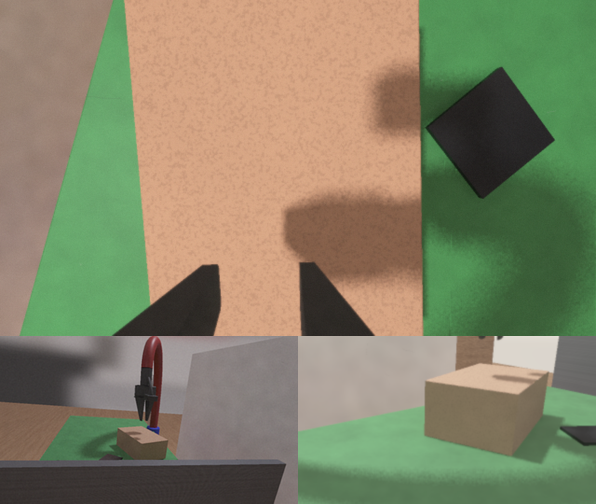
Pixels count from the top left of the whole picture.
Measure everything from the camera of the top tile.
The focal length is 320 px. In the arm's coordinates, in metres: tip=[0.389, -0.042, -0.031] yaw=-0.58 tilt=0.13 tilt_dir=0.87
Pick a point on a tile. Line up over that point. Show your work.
Tile: at (490, 132)
Spot straight below the gripper: (268, 232)
Gap right in the image ≈ 0.167 m
Gap up in the image ≈ 0.051 m
Image right, in the arm's axes = (cos(yaw), sin(yaw)) = (cos(-0.58), sin(-0.58)) = (0.836, -0.548)
Image up, in the arm's axes = (-sin(yaw), cos(yaw)) = (0.548, 0.836)
Move = gap right × image right + gap up × image up = 0.167 × (0.836, -0.548) + 0.051 × (0.548, 0.836) = (0.168, -0.049) m
Target = tip + move = (0.389, -0.042) + (0.168, -0.049) = (0.557, -0.091) m
Distance to move = √(0.168² + (-0.049)²) = 0.175 m
Already lined up (within 0.02 m)? 0.175 ≥ 0.02, so no
